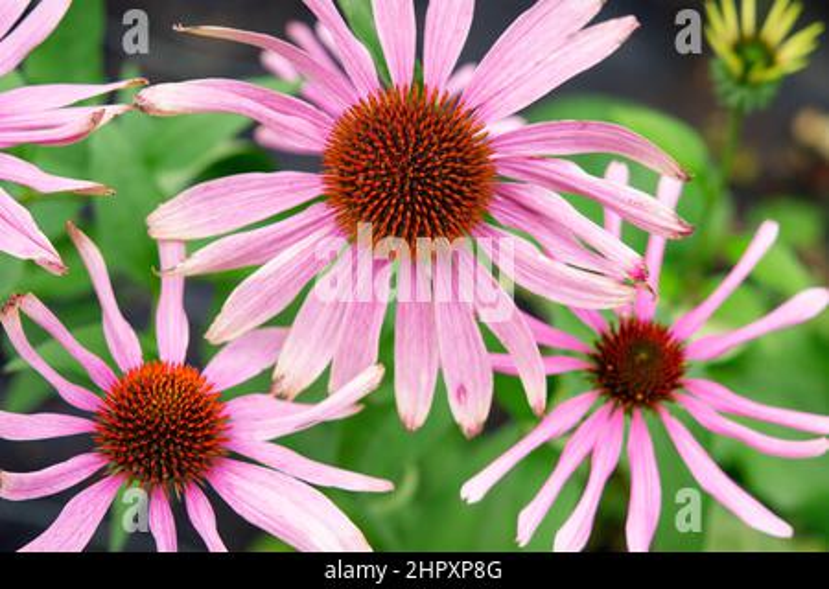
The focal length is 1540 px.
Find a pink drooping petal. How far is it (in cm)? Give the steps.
Location: (599, 194)
Opposite edges: (503, 159), (691, 229)
Apparent size = sqrt((691 - 503)^2 + (229 - 159)^2) = 201 px
Real size: about 3.6 cm
Distance from the camera = focal length * real size / apparent size = 1540 * 3.6 / 201 = 27.6 cm
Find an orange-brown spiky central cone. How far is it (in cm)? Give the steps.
Location: (409, 166)
Opposite edges: (325, 161), (494, 173)
Apparent size = sqrt((494 - 325)^2 + (173 - 161)^2) = 169 px
Real size: about 3.3 cm
Distance from the camera = focal length * real size / apparent size = 1540 * 3.3 / 169 = 30.1 cm
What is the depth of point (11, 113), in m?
0.28
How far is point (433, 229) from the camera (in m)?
0.30
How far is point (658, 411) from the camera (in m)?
0.32
